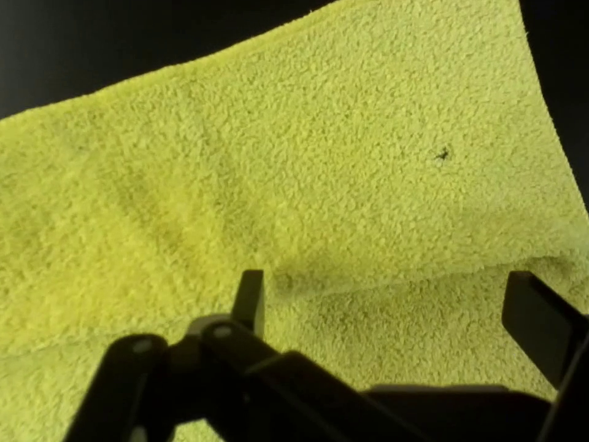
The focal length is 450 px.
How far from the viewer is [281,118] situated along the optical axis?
0.617ft

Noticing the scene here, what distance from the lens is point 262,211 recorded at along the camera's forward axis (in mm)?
186

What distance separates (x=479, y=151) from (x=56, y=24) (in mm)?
185

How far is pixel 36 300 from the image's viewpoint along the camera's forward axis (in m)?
0.177

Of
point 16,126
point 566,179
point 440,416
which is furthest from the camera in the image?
point 566,179

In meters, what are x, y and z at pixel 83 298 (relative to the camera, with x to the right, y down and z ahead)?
(-0.083, 0.030, 0.178)

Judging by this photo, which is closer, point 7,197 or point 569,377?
point 569,377

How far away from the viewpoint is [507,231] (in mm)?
200

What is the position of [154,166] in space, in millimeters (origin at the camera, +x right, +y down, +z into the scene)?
(-56, -22, 181)

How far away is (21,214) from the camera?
0.575 ft

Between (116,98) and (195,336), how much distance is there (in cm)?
10.7

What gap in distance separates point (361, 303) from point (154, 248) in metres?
0.091

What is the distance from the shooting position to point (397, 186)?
19.5 centimetres

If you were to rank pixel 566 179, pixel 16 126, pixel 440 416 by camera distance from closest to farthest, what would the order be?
pixel 440 416 < pixel 16 126 < pixel 566 179

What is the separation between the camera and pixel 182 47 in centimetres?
18.6

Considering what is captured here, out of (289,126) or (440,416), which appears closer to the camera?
(440,416)

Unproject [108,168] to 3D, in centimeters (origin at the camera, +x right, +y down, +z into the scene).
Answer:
(-7.3, -2.1, 17.8)

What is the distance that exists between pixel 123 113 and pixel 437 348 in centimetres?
16.7

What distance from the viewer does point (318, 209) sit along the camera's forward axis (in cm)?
18.9

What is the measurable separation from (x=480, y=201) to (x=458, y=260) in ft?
0.097

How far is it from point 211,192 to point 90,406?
107 mm

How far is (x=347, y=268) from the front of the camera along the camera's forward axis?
19.0cm
